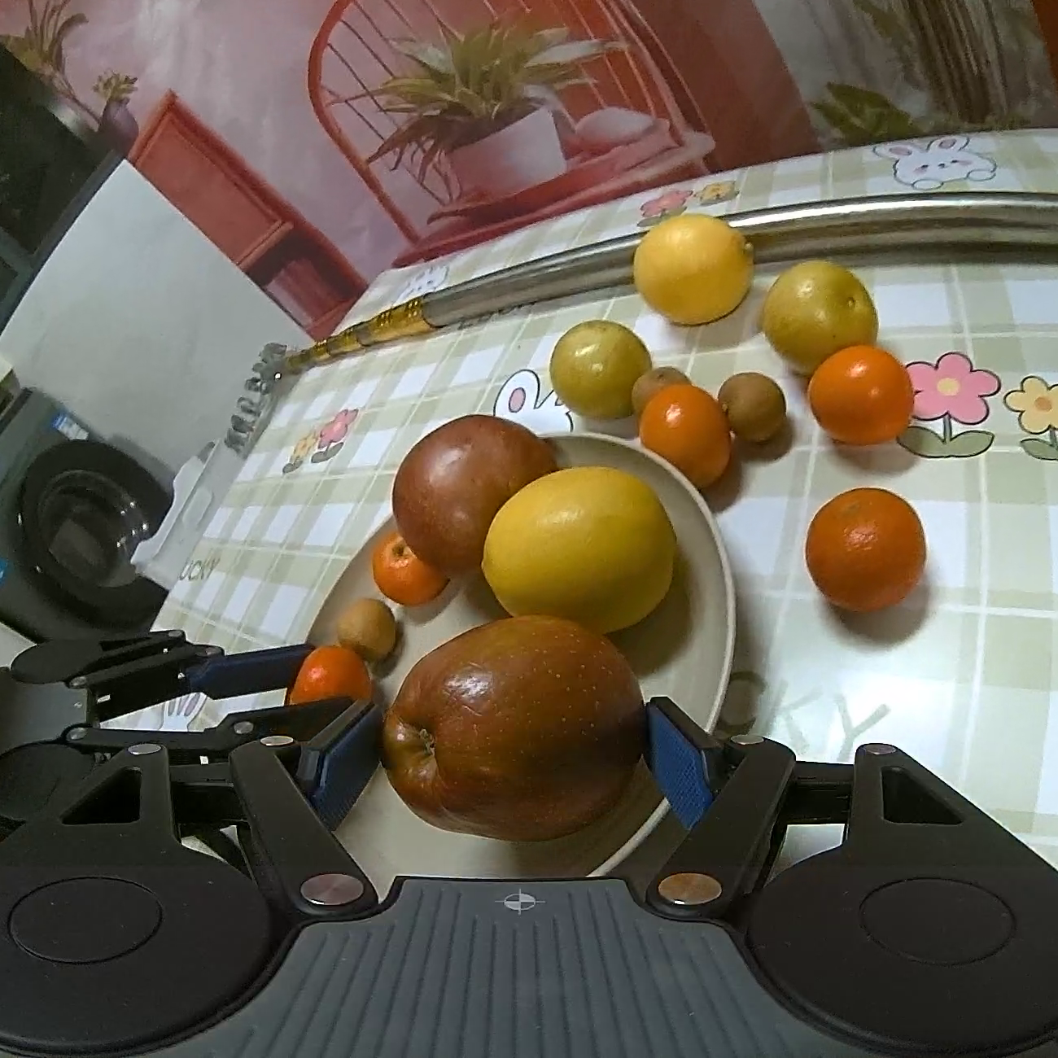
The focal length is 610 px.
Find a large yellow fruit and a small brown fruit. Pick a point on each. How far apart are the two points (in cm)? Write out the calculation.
Large yellow fruit: pixel (583, 545), depth ≈ 18.1 cm
Small brown fruit: pixel (750, 398), depth ≈ 21.6 cm
Gap in the image plane ≈ 9.2 cm
Depth gap = 21.6 − 18.1 = 3.5 cm
Total distance = √(gap in the image plane² + depth gap²) = √(9.2² + 3.5²) = 9.8 cm
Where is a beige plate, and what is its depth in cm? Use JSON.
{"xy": [683, 648], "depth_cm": 19.6}
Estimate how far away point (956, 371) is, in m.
0.191
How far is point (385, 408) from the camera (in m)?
0.448
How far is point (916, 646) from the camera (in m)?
0.158
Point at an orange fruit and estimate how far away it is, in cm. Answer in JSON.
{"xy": [863, 553], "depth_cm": 15.2}
